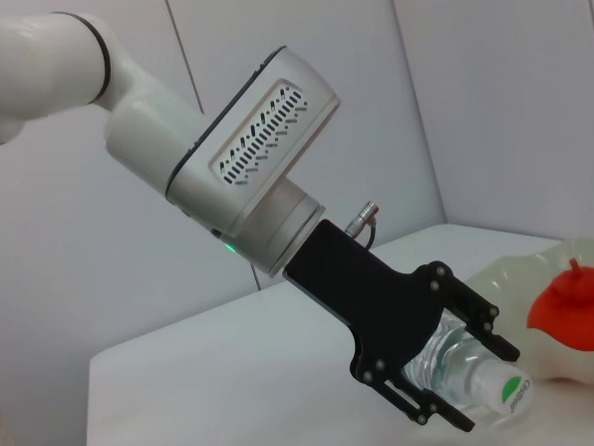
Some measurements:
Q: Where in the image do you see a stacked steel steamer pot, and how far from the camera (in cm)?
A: No stacked steel steamer pot in this image
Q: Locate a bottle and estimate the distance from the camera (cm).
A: x=472, y=379, 39.7 cm
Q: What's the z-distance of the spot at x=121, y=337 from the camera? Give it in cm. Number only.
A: 87.1
